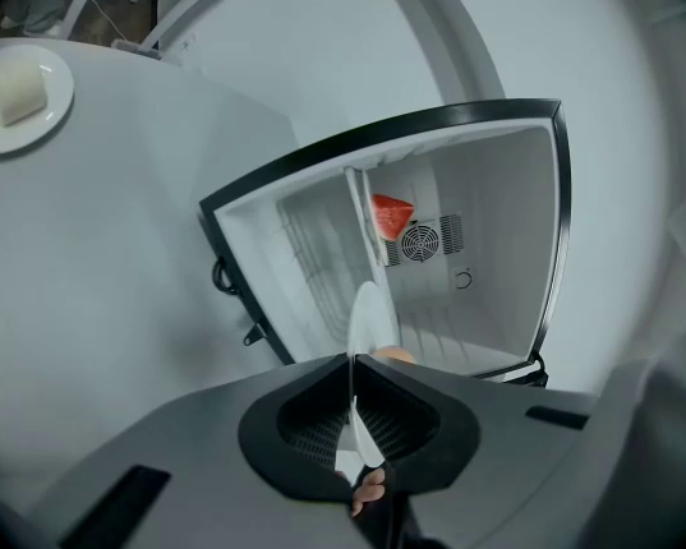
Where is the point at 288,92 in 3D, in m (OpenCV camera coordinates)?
(-0.219, -0.695, 0.552)

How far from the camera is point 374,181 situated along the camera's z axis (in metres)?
0.353

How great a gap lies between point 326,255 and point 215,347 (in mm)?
294

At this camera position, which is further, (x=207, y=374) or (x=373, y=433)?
(x=207, y=374)

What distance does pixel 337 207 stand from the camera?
39.2 centimetres

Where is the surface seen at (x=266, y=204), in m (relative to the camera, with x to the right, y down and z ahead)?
(-0.133, -0.119, 0.309)

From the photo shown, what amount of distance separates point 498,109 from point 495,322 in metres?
0.385

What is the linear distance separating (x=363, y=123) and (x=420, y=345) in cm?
72.2

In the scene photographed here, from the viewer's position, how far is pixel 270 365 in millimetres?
340

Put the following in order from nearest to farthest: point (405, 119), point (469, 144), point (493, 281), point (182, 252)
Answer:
point (405, 119) < point (182, 252) < point (469, 144) < point (493, 281)

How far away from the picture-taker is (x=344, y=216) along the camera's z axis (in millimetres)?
399

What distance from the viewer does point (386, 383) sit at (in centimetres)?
8.0

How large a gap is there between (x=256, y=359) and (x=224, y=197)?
0.267 metres

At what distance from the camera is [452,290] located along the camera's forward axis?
17.16 inches

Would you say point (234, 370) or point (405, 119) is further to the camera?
point (234, 370)

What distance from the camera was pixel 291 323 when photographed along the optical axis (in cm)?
33.6

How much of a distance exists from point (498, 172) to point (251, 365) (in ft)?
1.667

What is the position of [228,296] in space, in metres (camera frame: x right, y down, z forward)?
(-0.187, 0.038, 0.289)

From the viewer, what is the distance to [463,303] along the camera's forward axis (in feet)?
1.391

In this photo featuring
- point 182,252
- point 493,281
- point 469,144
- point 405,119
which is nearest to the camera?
point 405,119

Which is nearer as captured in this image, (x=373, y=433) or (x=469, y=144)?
(x=373, y=433)

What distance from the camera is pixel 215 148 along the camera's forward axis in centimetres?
28.6

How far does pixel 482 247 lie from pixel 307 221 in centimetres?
39.1
